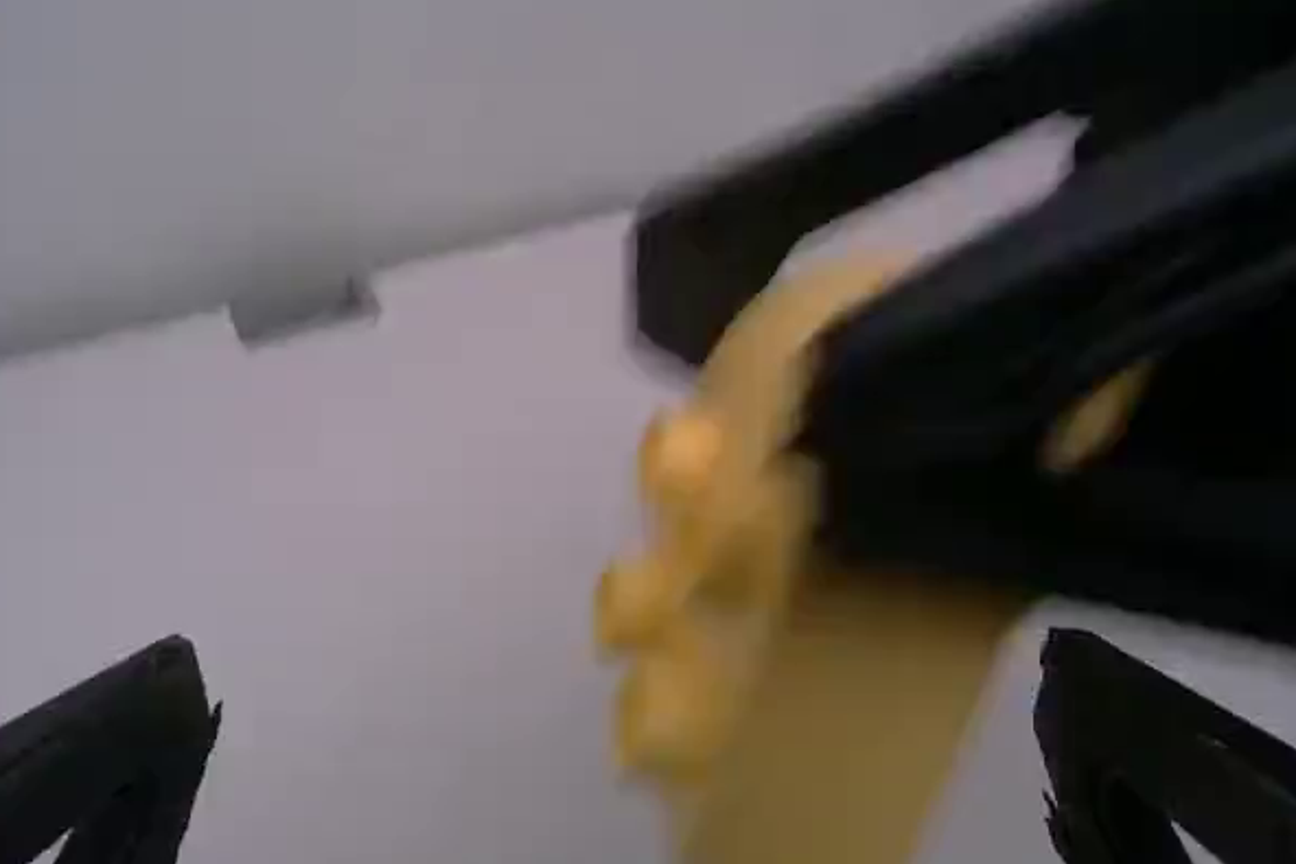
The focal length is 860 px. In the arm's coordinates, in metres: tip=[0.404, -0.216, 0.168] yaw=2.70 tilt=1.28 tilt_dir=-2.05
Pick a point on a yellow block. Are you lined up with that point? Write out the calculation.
Yellow block: at (835, 716)
Going straight down, the gripper lands: below the image
Gap right in the image ≈ 0.012 m
Gap up in the image ≈ -0.016 m (as if seen from straight overhead; perspective puts the point's pixel above the landing spot)
Image right, in the arm's axes = (cos(yaw), sin(yaw)) = (cos(2.70), sin(2.70)) = (-0.904, 0.427)
Image up, in the arm's axes = (-sin(yaw), cos(yaw)) = (-0.427, -0.904)
Move = gap right * image right + gap up * image up = 0.012 * (-0.904, 0.427) + (-0.016) * (-0.427, -0.904) = (-0.004, 0.020) m
New position = tip + move = (0.404, -0.216) + (-0.004, 0.020) = (0.400, -0.196) m
Distance to move = sqrt((-0.004)^2 + 0.020^2) = 0.02040 m
Lined up (within 0.02 m)? 0.02040 >= 0.02, so no
